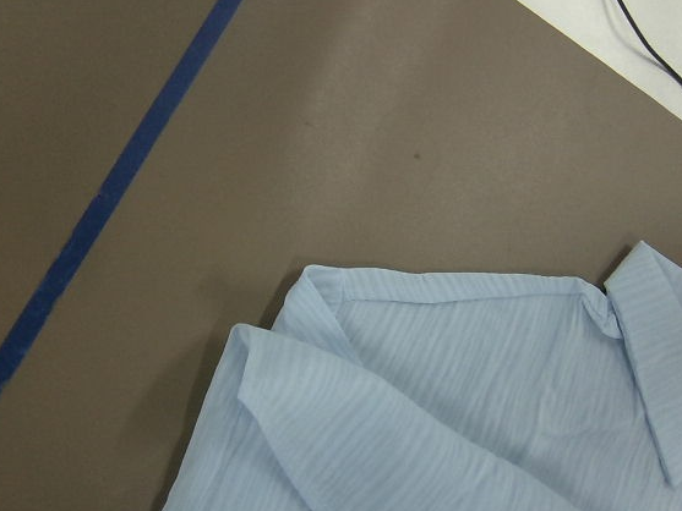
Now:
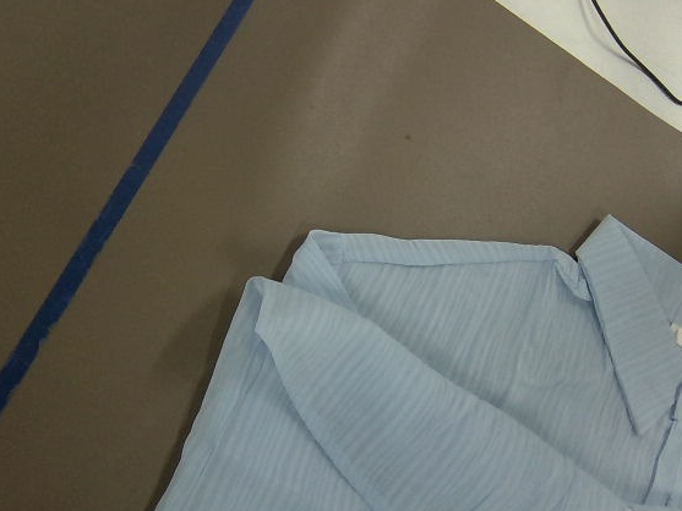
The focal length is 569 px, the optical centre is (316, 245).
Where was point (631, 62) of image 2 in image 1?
[656, 64]
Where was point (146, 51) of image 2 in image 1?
[116, 61]
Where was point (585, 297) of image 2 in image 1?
[615, 335]
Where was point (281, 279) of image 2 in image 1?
[270, 325]
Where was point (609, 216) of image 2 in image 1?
[641, 243]
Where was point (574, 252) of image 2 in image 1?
[603, 284]
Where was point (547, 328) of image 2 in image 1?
[573, 370]
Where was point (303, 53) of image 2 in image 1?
[297, 61]
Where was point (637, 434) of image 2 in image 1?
[670, 486]
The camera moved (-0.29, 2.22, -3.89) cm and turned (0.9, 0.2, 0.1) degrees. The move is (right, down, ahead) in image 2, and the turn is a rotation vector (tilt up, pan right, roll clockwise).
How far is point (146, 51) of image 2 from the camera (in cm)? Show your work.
Same point in image 1: (116, 61)
Lens distortion: small
Without the rotation = (116, 61) rotated by (-0.9, -0.2, -0.1) degrees = (114, 71)
Shift in x = 114 - 146 = -32 px
Pixels from centre = 114 - 316 = -202 px
Depth = (focal length * move right - pixels from centre * move ahead) / shift = (569 * (-0.29) - (-202) * (-3.89)) / (-32) = (-165.01 - 785.78) / (-32) = -950.79 / (-32) = 29.7 cm
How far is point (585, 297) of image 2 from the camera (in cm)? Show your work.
Same point in image 1: (615, 335)
Lens distortion: small
Without the rotation = (615, 335) rotated by (-0.9, -0.2, -0.1) degrees = (613, 343)
Shift in y = 343 - 297 = 46 px
Pixels from centre = 343 - 245 = 98 px
Depth = (focal length * move down - pixels from centre * move ahead) / shift = (569 * 2.22 - 98 * (-3.89)) / 46 = (1263.18 - (-381.22)) / 46 = 1644.4 / 46 = 35.7 cm
